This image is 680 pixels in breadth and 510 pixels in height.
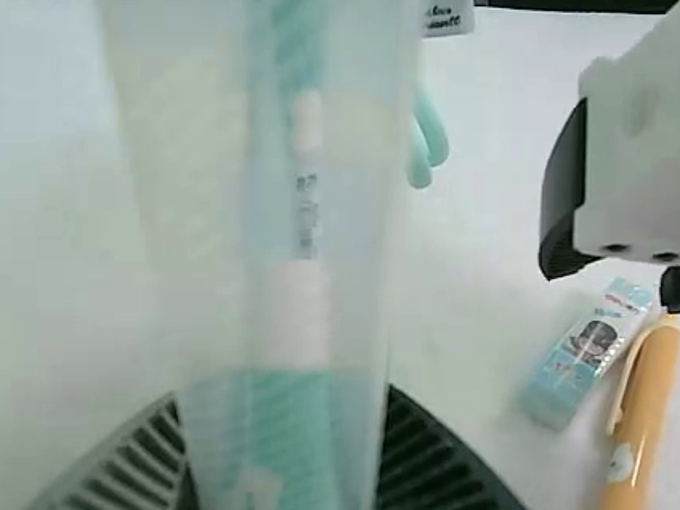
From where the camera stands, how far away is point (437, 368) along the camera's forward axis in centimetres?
25.6

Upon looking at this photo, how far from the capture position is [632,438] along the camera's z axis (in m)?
0.23

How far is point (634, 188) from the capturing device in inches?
5.46

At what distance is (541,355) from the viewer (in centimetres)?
26.0

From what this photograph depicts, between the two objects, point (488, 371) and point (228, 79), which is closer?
point (228, 79)

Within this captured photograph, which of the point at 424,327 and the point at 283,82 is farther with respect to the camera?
the point at 424,327

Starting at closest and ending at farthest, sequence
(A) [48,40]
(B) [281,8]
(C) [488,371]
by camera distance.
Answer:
(B) [281,8] < (C) [488,371] < (A) [48,40]

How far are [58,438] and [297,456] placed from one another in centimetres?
17.9

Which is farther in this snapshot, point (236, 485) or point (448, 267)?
point (448, 267)

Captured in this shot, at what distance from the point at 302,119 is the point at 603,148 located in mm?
97

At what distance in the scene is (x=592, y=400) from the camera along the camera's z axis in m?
0.25

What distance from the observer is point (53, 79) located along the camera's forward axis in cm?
42.4

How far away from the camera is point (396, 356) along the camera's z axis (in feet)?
0.85

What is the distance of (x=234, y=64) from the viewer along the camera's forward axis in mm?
73

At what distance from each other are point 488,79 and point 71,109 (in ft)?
0.74

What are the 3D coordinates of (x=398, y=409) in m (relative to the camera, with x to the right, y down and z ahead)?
(0.009, 0.024, 0.112)

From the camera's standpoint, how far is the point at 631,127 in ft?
0.47

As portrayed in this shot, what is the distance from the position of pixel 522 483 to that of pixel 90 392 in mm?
150

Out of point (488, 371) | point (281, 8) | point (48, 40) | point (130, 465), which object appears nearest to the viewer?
point (281, 8)

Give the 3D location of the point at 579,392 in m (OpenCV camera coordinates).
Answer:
(0.077, 0.044, 0.241)

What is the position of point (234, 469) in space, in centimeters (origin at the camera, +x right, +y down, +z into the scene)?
(-1.4, 2.9, 9.6)

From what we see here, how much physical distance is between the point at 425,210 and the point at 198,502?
231 millimetres
